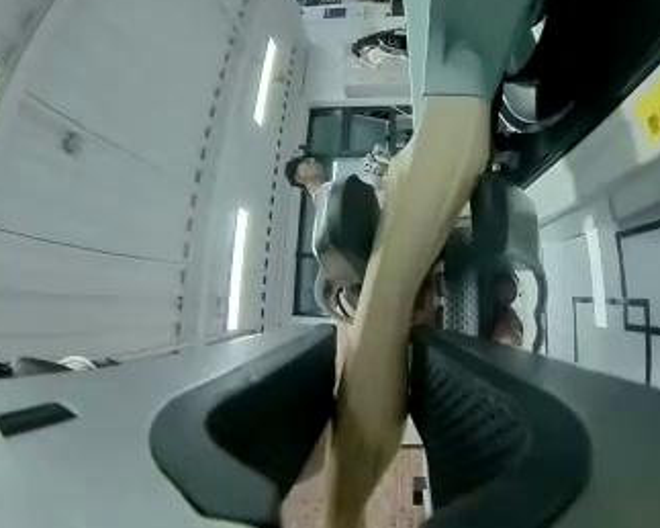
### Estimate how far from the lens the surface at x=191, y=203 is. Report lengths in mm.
Roughly 2830 millimeters.

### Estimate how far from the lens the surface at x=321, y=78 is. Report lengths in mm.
Roughly 4350 millimeters.

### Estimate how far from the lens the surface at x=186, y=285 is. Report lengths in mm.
Roughly 2855 millimeters.

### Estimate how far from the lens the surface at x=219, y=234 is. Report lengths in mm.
Roughly 3111 millimeters.

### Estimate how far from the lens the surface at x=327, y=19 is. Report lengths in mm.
Roughly 4317 millimeters.

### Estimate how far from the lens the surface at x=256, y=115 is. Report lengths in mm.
Roughly 3214 millimeters.

